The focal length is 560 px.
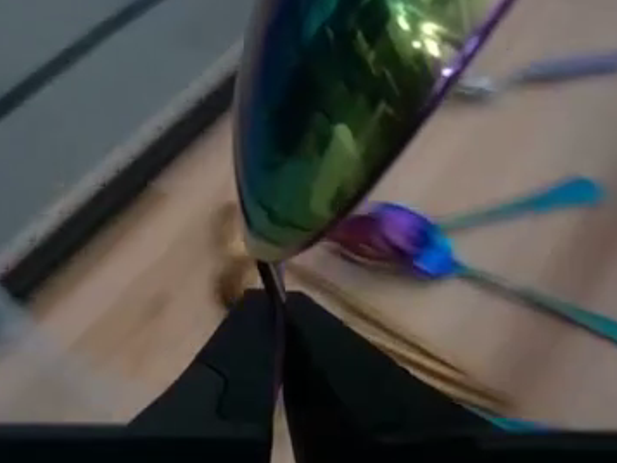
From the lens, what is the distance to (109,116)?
1525mm

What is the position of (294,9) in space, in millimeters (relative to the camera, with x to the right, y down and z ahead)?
(-2, -30, 76)

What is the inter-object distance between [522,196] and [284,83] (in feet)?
1.175

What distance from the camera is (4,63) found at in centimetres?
159.9

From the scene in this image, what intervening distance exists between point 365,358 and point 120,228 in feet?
1.035

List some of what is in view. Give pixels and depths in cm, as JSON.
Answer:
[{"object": "iridescent purple spoon", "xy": [370, 66], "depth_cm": 7.1}]

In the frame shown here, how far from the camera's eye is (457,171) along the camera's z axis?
0.411 metres

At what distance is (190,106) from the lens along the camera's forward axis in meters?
0.402

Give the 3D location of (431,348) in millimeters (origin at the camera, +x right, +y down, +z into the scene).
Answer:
(70, 68, 341)

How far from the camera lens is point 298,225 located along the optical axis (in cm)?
8.3

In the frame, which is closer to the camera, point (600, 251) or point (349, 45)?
point (349, 45)

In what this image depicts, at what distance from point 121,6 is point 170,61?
32.2cm

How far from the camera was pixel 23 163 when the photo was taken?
1417mm

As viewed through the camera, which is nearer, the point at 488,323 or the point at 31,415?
the point at 31,415

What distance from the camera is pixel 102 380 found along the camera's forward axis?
1.018 feet

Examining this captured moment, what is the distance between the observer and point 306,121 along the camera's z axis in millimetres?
76

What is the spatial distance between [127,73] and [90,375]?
1.481 metres

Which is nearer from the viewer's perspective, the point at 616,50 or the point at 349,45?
the point at 349,45
